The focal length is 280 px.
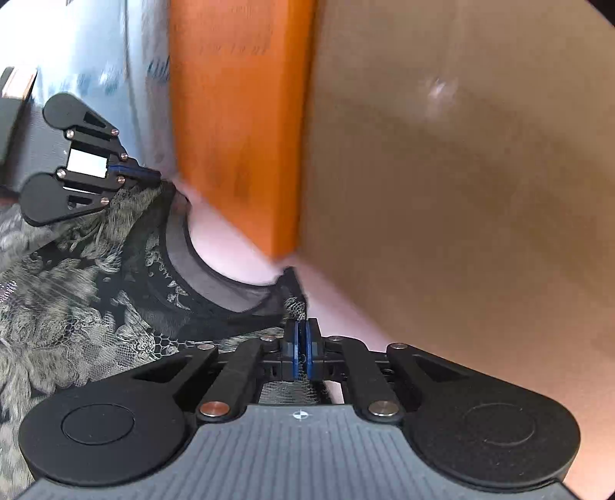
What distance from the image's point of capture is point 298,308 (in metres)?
0.205

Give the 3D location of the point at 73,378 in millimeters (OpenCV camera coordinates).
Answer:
(-159, 85, 144)

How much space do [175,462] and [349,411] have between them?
3.9 centimetres

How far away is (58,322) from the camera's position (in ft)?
0.568

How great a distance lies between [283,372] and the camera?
3.56 inches

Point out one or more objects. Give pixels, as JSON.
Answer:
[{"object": "pink bench", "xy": [227, 246]}, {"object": "brown carton", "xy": [461, 192]}, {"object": "dark sheer neckband", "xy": [215, 277]}, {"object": "pale blue box", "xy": [100, 58]}]

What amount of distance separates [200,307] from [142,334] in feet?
0.161

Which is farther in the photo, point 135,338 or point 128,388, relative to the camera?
point 135,338

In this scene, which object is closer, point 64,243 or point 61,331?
point 61,331

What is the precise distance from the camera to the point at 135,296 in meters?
0.204

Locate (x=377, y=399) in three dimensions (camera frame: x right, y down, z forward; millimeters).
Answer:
(19, 33, 61)

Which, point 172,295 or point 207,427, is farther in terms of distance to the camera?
point 172,295

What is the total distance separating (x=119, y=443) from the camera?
0.041 meters

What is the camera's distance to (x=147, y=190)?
31.7cm

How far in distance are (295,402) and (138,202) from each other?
0.278 m

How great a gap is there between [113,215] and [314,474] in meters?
0.333

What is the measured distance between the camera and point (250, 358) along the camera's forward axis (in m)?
0.081

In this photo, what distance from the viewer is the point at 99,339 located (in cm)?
17.1
